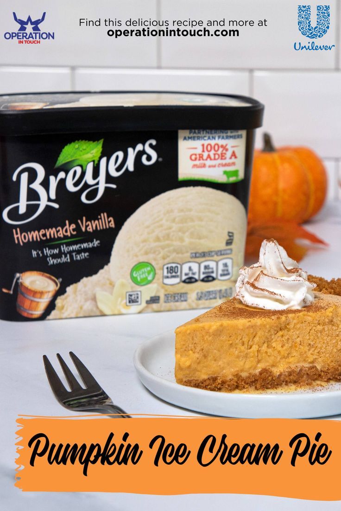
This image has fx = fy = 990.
Operator: will need to grip the whipped cream dollop, how wide is it
Report lengths in inches. Reply in plain English.
Robot: The span of the whipped cream dollop from edge to edge is 1.7 inches.
Operator: How far should the jaws open to grab the metal fork? Report lengths in inches. Reply in plain English.
Robot: The real width of the metal fork is roughly 0.9 inches.
Operator: The dried autumn leaf or the whipped cream dollop, farther from camera? Reply in plain English.
Robot: In terms of distance to the camera, between the dried autumn leaf and the whipped cream dollop the larger belongs to the dried autumn leaf.
Operator: Looking at the orange pumpkin, how wide is it? Report lengths in inches. Reply in plain English.
Robot: In reality, the orange pumpkin is 2.9 inches wide.
Operator: If I'm looking through this camera, how far away is the orange pumpkin? Report lengths in inches. Reply in plain English.
Robot: Looking through the camera, the orange pumpkin is about 32.2 inches away.
